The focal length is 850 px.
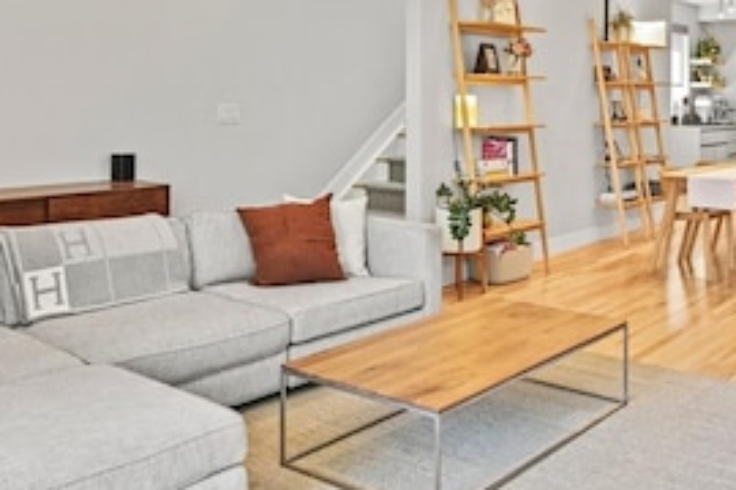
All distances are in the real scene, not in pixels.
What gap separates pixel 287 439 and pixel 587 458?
3.58ft

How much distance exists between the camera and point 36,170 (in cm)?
519

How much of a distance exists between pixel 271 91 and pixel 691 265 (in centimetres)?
334

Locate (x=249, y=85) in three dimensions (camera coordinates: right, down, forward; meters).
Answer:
(-0.80, -1.12, 6.10)

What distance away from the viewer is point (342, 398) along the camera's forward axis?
3757 millimetres

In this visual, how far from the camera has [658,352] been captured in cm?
419

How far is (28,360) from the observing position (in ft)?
9.97

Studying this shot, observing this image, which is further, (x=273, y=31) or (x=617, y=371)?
(x=273, y=31)

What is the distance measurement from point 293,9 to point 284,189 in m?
1.32

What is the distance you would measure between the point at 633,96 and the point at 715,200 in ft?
6.98

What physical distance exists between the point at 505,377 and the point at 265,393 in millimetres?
1174

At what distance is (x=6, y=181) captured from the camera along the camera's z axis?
16.7 ft

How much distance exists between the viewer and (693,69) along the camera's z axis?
448 inches

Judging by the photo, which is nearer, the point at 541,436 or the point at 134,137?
the point at 541,436

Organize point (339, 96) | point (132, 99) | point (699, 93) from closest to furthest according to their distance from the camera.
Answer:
point (132, 99), point (339, 96), point (699, 93)

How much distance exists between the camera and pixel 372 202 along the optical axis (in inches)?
261

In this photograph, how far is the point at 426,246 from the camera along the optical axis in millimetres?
4140

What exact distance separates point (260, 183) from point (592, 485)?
13.1ft

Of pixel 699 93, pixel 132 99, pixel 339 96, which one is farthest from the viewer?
pixel 699 93

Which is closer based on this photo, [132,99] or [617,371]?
[617,371]

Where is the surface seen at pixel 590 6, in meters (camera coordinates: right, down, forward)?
(1.92, -2.06, 7.03)

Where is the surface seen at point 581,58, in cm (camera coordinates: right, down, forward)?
(183, -159, 703)

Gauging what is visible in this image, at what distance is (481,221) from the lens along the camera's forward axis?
5.71m
